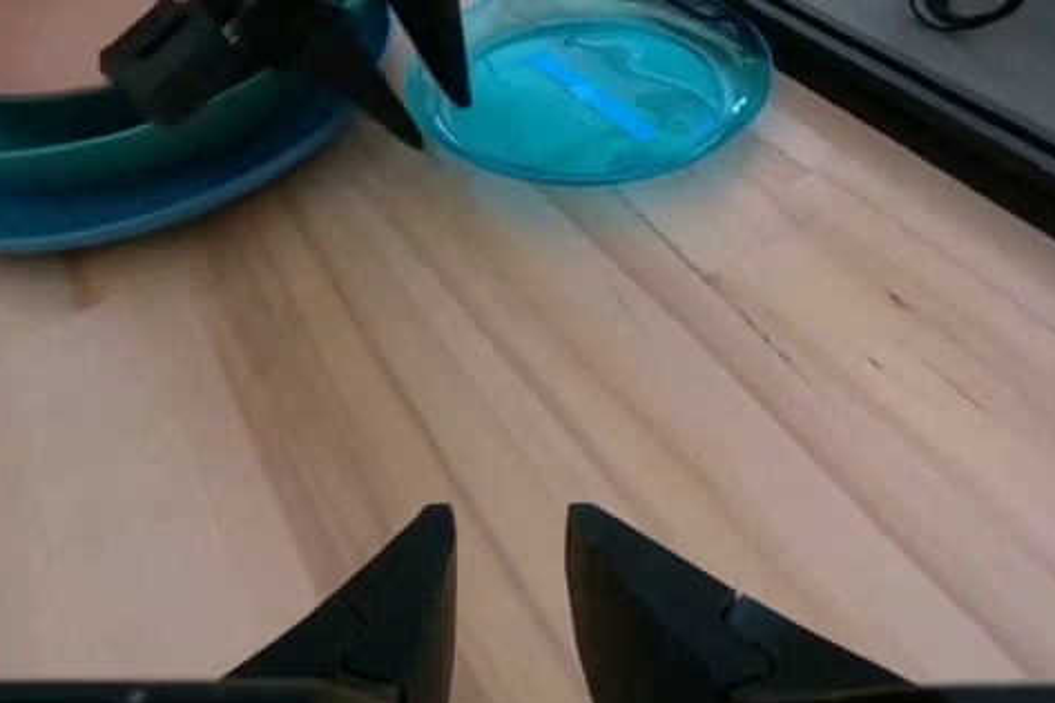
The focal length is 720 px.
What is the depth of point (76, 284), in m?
0.289
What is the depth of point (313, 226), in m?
0.294
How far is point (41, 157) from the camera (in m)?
0.276
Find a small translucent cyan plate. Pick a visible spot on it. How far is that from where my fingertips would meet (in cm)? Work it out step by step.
Where the fingertips would meet: pixel (522, 530), depth ~ 10.9 cm
Small translucent cyan plate: pixel (618, 88), depth ~ 32.5 cm
Ahead = object depth - fingertip depth = 32.5 - 10.9 = 21.6 cm
Right of the fingertips ~ 6.5 cm
Down from the fingertips ~ -16.3 cm
Distance = sqrt(ahead**2 + right**2 + down**2) = sqrt(21.6**2 + 6.5**2 + (-16.3)**2) = 27.8 cm
